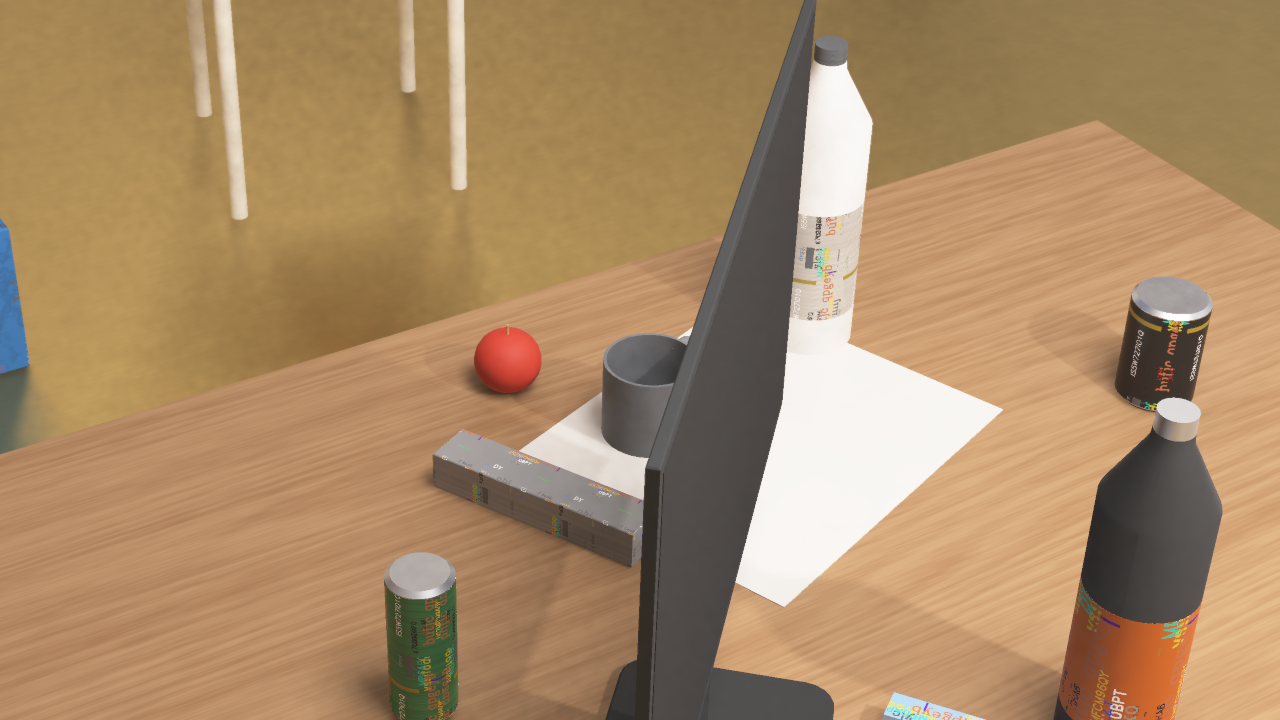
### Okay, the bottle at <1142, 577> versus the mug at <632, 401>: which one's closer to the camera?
The bottle

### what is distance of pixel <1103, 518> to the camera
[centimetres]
About 151 cm

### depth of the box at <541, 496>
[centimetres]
About 182 cm

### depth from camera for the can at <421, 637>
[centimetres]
About 159 cm

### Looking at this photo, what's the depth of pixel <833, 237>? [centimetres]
About 200 cm

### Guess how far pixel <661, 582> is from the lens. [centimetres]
About 115 cm

